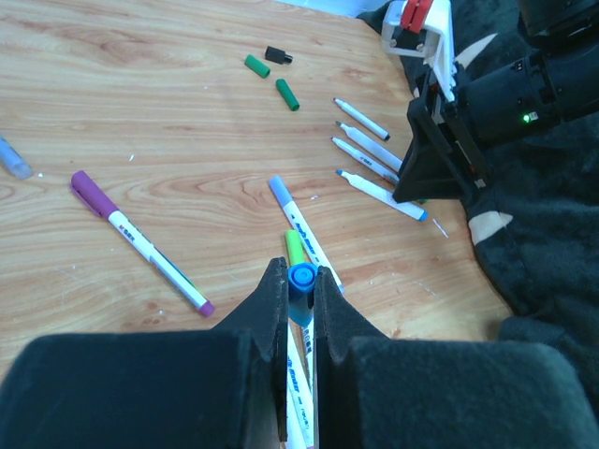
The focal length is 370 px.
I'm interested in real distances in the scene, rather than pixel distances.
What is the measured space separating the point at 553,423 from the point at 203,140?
0.35m

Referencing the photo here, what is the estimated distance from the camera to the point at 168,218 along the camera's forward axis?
0.28 m

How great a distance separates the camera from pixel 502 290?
38.3cm

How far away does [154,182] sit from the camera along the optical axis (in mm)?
296

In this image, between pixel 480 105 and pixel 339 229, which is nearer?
pixel 480 105

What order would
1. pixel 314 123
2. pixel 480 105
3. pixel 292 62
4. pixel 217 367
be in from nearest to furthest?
pixel 217 367 < pixel 480 105 < pixel 314 123 < pixel 292 62

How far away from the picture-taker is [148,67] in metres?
0.36

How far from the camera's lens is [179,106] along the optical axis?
351 mm

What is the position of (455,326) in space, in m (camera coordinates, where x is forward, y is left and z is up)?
(0.343, -0.142, -0.094)

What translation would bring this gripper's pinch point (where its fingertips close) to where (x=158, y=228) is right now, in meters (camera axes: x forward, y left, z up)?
(0.127, 0.111, 0.018)

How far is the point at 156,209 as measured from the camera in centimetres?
28.5

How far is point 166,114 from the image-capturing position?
339 mm

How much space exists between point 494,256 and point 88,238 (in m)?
0.38

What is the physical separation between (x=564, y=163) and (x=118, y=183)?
0.41 meters

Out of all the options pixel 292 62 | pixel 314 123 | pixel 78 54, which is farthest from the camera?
pixel 292 62

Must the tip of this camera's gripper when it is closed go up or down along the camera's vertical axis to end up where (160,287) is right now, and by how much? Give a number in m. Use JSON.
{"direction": "down", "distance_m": 0.023}

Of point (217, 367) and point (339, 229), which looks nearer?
point (217, 367)

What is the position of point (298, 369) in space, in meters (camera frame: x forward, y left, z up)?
(0.252, 0.005, -0.098)

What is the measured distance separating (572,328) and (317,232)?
229 millimetres

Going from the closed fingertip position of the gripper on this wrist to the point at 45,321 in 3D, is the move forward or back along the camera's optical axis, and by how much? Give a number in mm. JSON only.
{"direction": "forward", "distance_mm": 67}

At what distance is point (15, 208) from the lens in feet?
0.80

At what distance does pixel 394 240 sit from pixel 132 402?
358 millimetres

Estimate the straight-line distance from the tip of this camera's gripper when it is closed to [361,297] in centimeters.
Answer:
18.1

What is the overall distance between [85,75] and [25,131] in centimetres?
8.3

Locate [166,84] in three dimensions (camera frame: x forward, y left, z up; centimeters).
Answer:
(35.9, 13.8, 14.2)

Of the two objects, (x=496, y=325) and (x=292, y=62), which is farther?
(x=292, y=62)

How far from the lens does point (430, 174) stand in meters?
0.33
